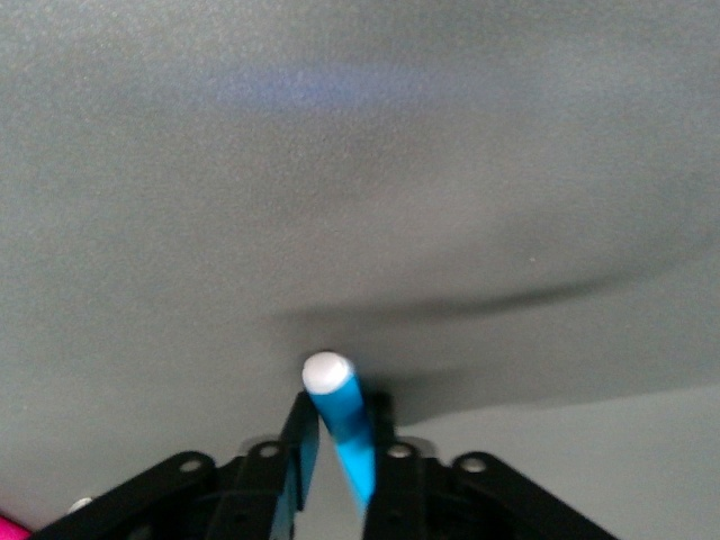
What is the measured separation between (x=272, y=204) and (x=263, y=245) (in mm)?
13

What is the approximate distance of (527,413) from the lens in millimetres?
151

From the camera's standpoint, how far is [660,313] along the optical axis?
0.396ft

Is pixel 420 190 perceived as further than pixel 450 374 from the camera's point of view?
No

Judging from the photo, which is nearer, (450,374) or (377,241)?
(377,241)

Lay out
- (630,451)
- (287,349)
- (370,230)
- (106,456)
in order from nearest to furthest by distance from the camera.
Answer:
(370,230), (287,349), (630,451), (106,456)

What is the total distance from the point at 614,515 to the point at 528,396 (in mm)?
96

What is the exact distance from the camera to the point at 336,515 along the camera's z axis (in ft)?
0.677

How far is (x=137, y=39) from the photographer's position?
0.088 metres

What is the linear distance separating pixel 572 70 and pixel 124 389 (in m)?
0.170

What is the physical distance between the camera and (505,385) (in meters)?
0.143

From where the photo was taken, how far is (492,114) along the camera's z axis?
0.092m

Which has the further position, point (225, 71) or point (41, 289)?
point (41, 289)

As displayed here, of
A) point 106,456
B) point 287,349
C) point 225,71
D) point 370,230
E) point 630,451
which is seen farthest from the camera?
point 106,456

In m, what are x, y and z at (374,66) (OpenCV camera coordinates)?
(0.002, -0.042, 0.088)

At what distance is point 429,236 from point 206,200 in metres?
0.057

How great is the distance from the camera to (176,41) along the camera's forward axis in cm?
8.7

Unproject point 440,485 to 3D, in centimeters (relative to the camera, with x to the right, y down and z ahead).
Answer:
(2.0, 5.5, 11.1)

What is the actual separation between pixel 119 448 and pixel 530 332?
0.563 ft

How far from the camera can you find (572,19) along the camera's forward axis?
81 millimetres

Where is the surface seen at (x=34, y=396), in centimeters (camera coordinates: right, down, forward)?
(-12.5, 4.8, 16.4)

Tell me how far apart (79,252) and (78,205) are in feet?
0.053

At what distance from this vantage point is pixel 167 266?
12.2cm
